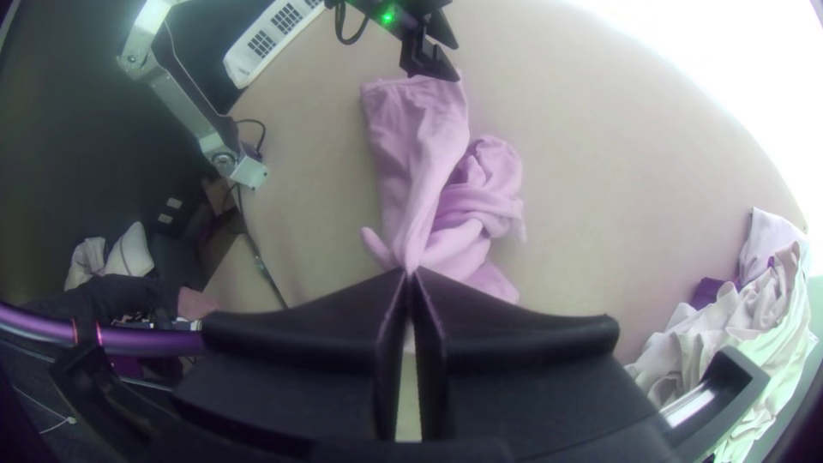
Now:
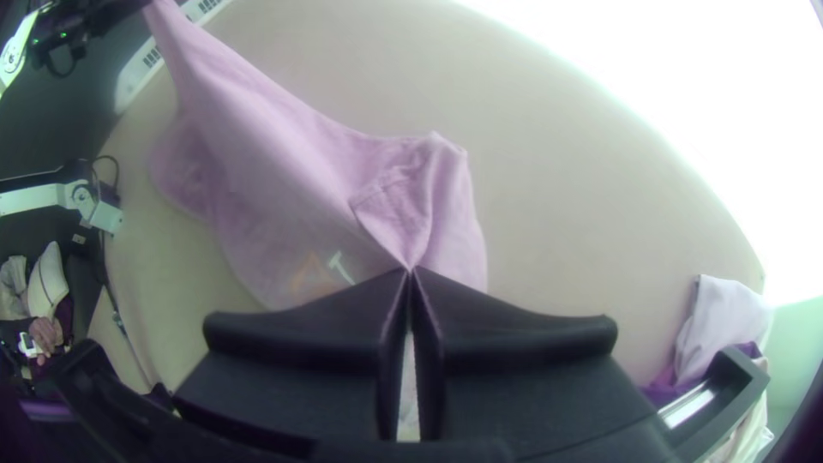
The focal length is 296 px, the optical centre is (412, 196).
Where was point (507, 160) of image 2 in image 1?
[618, 114]
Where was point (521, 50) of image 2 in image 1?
[615, 35]
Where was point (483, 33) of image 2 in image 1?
[586, 22]
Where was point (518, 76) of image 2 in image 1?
[616, 55]
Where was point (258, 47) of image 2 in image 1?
hidden
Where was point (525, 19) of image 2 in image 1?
[613, 10]
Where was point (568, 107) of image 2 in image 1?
[652, 78]
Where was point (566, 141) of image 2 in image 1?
[653, 102]
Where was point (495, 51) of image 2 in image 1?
[597, 36]
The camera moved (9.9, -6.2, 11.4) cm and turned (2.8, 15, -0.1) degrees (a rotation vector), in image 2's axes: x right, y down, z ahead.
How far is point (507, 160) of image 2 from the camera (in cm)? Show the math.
Match in image 1: (618, 114)
Lens distortion: too large to triangulate
Estimated depth ≈ 29.0 cm
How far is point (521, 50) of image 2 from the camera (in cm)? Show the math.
Match in image 1: (615, 35)
Lens distortion: too large to triangulate
Estimated depth ≈ 34.2 cm
